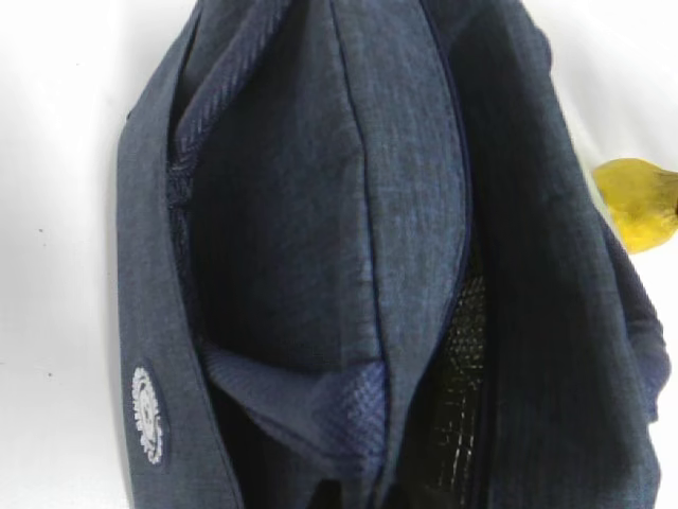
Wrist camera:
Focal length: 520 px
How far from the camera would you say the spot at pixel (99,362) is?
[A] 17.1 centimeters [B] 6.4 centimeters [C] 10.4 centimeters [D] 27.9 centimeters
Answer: [D]
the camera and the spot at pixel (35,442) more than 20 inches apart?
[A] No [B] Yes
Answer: [A]
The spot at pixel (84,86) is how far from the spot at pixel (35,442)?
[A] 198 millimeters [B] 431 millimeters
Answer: [A]
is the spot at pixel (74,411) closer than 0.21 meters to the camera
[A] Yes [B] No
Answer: [B]
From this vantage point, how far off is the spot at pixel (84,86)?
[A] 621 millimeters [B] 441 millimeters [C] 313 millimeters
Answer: [C]
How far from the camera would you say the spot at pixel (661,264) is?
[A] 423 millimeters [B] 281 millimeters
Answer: [A]
